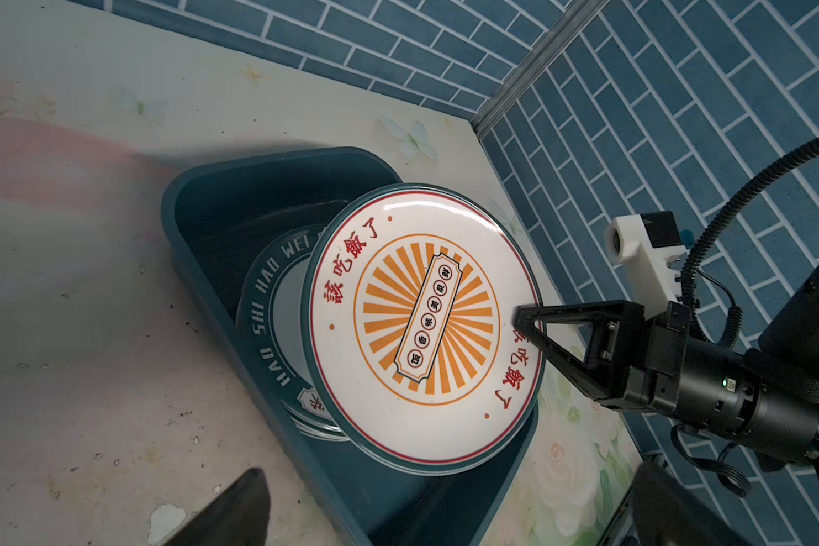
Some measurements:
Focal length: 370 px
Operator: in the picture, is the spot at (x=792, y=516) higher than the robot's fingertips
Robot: No.
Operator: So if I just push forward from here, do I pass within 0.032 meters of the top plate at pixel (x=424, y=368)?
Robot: No.
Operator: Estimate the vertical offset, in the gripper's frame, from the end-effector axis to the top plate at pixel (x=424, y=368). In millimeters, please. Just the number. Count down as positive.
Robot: 75
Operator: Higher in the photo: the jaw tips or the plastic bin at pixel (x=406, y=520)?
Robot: The jaw tips.
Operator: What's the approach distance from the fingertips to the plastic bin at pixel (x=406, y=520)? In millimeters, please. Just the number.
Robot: 143
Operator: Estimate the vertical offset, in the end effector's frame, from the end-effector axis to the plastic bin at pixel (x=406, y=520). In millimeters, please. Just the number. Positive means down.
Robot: 252
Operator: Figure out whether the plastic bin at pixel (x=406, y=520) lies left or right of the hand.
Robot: left
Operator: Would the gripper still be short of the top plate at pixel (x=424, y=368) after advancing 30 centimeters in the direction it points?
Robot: No.
